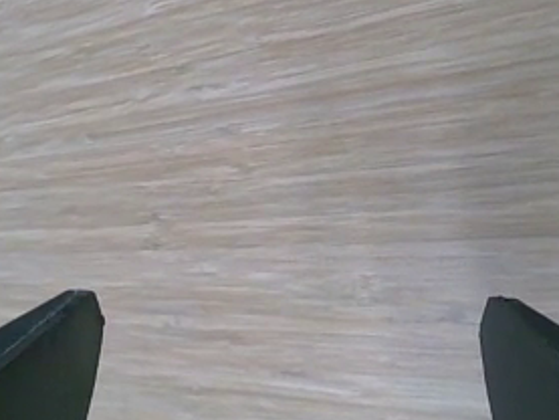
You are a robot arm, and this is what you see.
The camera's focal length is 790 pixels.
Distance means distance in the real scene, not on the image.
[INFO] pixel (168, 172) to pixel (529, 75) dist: 16.0 cm
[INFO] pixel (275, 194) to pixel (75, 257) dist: 12.4 cm
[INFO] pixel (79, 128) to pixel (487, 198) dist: 20.3 cm
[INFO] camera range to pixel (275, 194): 30.8 cm
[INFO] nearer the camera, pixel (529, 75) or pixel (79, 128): pixel (529, 75)
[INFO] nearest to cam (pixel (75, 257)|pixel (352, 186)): pixel (352, 186)
